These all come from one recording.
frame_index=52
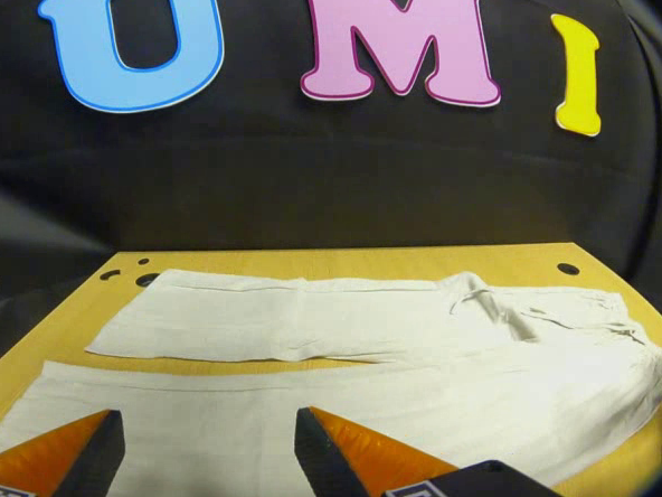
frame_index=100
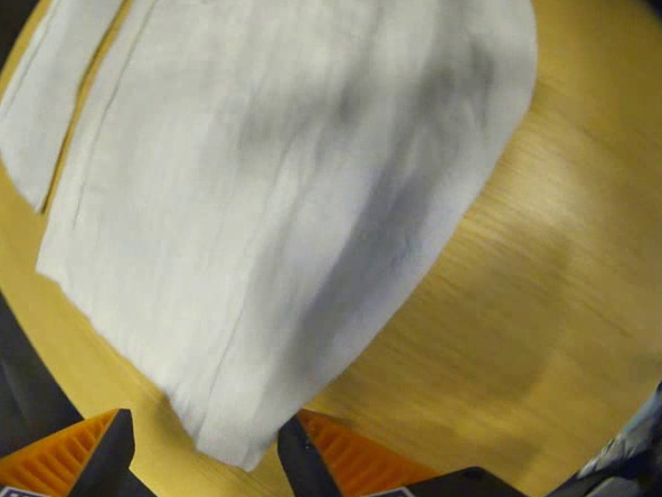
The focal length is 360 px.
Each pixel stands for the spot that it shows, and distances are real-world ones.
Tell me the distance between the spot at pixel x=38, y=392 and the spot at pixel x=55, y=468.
70.2 cm
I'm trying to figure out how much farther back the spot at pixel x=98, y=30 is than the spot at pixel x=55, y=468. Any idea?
15.6 cm
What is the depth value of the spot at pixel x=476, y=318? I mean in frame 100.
12.6 cm
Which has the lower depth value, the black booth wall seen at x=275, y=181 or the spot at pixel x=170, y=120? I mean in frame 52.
The spot at pixel x=170, y=120
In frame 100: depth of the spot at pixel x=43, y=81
25.2 cm
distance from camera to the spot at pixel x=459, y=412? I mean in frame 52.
33.2 cm
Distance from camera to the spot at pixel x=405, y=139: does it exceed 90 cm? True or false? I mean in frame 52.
False
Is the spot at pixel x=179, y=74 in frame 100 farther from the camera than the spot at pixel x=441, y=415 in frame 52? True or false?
False
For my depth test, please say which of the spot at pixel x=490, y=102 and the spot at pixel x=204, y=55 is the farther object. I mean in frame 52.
The spot at pixel x=490, y=102
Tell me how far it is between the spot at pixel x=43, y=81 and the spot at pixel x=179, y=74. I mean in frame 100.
24.2 cm
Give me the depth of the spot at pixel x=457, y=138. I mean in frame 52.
62.1 cm
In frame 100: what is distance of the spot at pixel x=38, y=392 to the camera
48.6 cm
